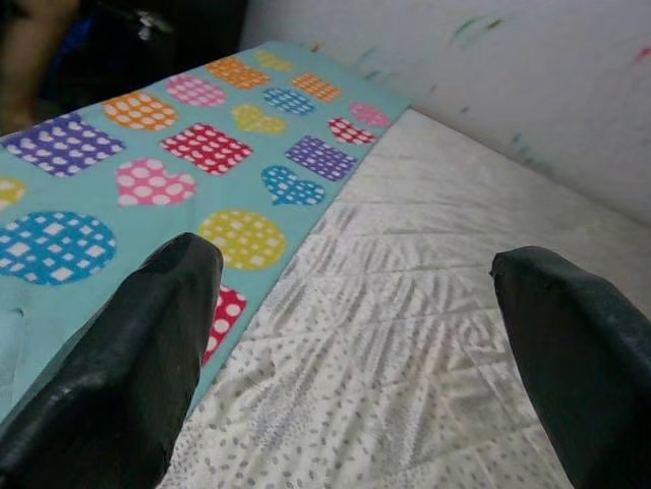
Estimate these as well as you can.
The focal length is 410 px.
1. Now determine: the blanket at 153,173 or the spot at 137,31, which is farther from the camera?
It's the spot at 137,31.
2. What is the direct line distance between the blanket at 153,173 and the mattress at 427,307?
Looks like 490 millimetres.
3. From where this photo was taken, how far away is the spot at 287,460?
419 millimetres or so.
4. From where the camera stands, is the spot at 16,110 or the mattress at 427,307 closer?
The mattress at 427,307 is closer to the camera.
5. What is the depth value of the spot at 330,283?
I'd say 625 millimetres.
